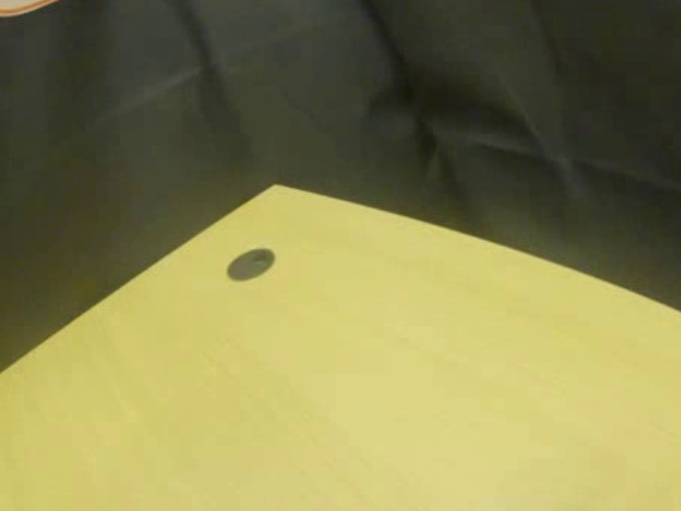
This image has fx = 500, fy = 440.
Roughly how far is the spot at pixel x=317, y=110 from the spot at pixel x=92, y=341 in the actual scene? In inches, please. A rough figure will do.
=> 16 in
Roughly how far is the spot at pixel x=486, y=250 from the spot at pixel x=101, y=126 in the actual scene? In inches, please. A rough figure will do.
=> 15 in
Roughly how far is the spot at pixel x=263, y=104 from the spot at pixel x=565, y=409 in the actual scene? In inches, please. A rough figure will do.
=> 19 in
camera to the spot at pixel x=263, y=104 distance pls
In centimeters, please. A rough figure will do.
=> 57 cm
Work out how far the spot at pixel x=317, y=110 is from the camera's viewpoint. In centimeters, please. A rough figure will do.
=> 60 cm
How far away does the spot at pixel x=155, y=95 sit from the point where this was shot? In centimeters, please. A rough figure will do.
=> 49 cm
